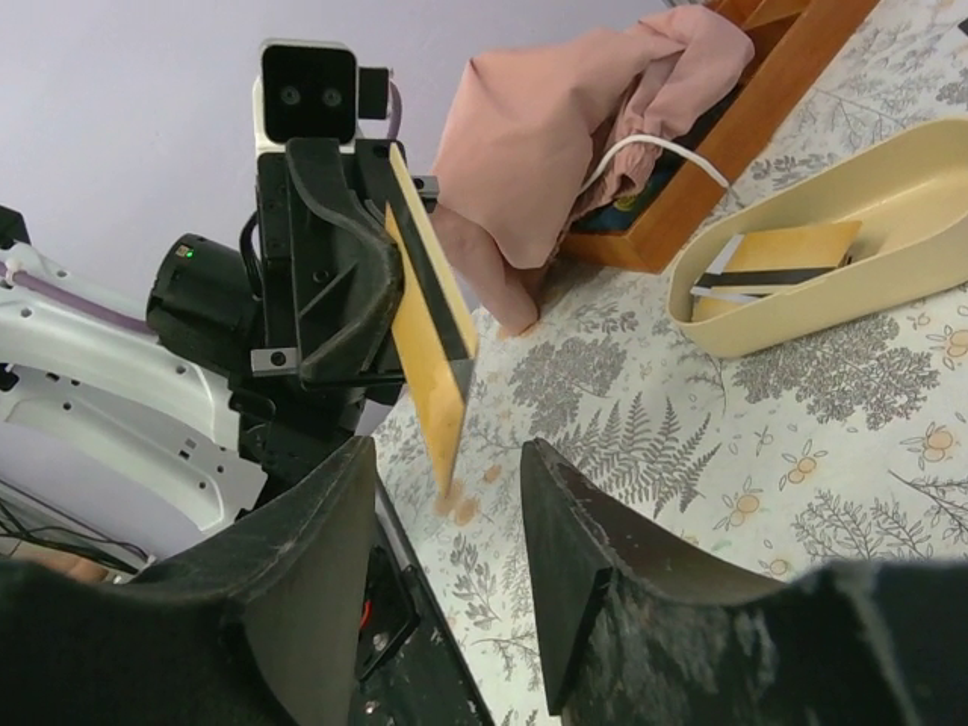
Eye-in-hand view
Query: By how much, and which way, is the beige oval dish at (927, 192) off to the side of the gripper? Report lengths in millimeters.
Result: Right 285 millimeters
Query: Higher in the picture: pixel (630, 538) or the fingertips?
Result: The fingertips
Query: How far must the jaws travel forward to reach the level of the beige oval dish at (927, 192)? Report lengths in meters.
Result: 0.247 meters
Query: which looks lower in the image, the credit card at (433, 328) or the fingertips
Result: The fingertips
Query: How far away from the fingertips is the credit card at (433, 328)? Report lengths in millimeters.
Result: 34 millimeters
